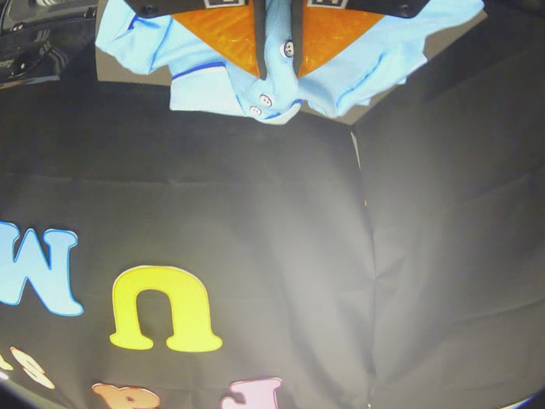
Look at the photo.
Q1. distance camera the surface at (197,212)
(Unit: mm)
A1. 695

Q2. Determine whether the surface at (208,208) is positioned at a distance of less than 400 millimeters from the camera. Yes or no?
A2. no

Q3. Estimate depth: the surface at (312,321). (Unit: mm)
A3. 667

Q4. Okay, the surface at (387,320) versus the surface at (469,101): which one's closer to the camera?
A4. surface at (469,101)

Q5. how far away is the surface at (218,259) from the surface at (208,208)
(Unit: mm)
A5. 168

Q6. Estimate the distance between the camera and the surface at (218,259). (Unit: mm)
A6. 675

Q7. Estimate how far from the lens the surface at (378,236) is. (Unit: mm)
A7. 737

